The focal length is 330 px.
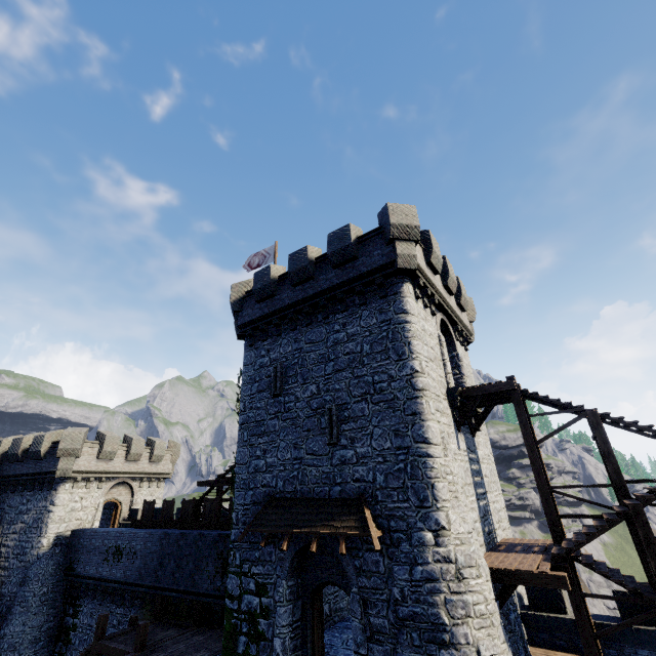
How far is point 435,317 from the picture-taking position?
52.6ft

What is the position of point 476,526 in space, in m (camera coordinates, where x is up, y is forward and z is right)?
(-7.24, 11.97, 5.40)

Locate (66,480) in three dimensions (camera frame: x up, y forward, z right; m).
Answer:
(-11.23, 24.20, -19.32)

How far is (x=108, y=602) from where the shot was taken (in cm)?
2000

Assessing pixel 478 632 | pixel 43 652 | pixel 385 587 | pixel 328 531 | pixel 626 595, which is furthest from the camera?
pixel 43 652

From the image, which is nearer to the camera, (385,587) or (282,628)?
(385,587)

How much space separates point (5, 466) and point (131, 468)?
888 centimetres

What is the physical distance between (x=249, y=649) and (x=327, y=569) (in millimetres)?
4069

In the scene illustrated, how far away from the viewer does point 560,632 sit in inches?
497

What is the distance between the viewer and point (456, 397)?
44.3 feet

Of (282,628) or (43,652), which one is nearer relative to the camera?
(282,628)

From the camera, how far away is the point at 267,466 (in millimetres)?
14594

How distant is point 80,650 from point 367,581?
2205 centimetres

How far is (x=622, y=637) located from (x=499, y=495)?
19.0 feet

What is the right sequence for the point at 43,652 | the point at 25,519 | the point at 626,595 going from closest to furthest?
1. the point at 626,595
2. the point at 43,652
3. the point at 25,519

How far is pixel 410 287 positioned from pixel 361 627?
38.9ft

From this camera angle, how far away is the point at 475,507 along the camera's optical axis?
493 inches

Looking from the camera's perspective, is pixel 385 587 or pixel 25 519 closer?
pixel 385 587

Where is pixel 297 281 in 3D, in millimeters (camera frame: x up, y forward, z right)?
(2333, 16406, -1512)

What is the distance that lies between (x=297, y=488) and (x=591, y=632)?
10587mm

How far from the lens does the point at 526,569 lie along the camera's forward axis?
9.56 meters

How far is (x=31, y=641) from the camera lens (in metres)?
20.1

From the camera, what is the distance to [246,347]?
18250mm
